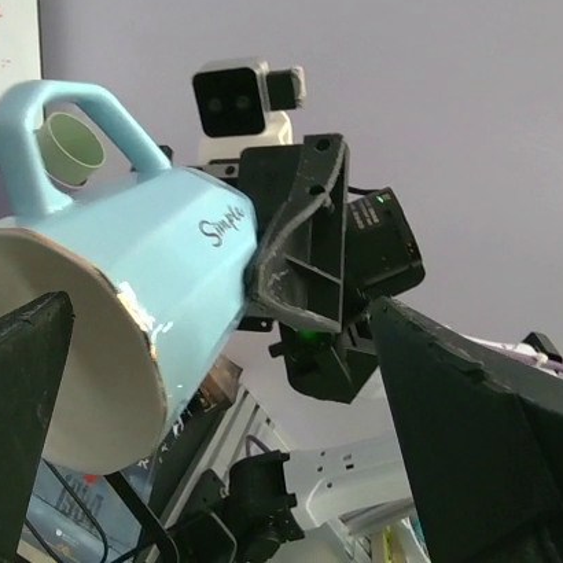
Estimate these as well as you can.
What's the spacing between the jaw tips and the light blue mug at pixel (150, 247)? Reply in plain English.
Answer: It measures 29 millimetres.
